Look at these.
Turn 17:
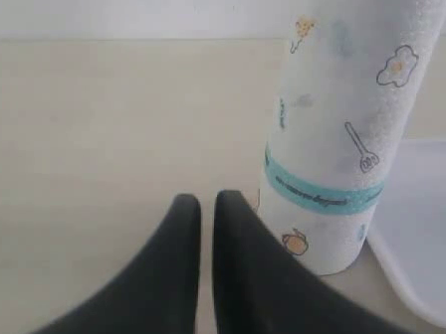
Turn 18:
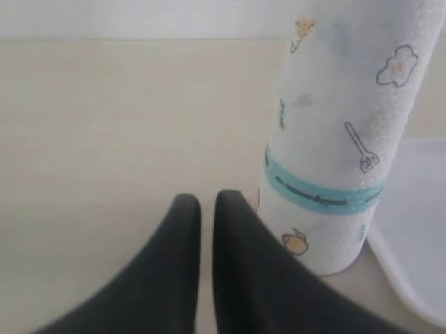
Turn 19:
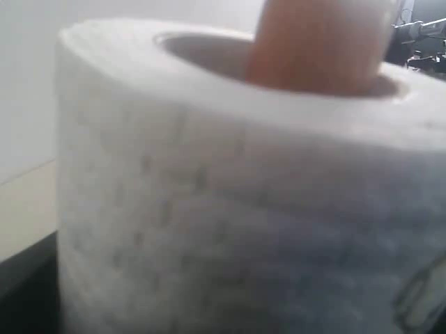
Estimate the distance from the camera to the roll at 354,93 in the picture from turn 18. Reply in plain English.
Its depth is about 262 millimeters.
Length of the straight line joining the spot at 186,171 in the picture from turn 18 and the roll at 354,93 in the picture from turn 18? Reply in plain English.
Somewhere around 210 millimeters.
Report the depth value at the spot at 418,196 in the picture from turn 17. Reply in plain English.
Looks like 428 millimeters.
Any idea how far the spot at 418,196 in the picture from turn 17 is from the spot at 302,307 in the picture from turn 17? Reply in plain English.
I get 390 millimeters.
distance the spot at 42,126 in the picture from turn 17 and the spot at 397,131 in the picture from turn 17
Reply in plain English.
Around 345 millimeters, point to point.
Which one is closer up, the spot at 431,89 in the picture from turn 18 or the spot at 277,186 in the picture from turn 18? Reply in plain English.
The spot at 277,186 in the picture from turn 18, it seems.
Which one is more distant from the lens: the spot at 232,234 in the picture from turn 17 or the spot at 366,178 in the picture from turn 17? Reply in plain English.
The spot at 366,178 in the picture from turn 17 is further.
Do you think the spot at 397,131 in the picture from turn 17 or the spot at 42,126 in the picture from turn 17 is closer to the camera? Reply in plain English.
Closer: the spot at 397,131 in the picture from turn 17
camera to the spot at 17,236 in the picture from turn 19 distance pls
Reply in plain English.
Close to 400 millimeters.
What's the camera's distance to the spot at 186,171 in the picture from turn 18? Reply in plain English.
The depth is 439 millimeters.
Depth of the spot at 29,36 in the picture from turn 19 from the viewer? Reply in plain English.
Its depth is about 428 millimeters.
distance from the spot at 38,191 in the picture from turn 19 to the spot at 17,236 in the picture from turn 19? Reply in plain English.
They're about 86 millimeters apart.
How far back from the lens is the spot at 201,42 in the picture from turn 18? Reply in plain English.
I'd say 672 millimeters.
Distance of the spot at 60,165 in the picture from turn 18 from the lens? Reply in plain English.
Roughly 437 millimeters from the viewpoint.
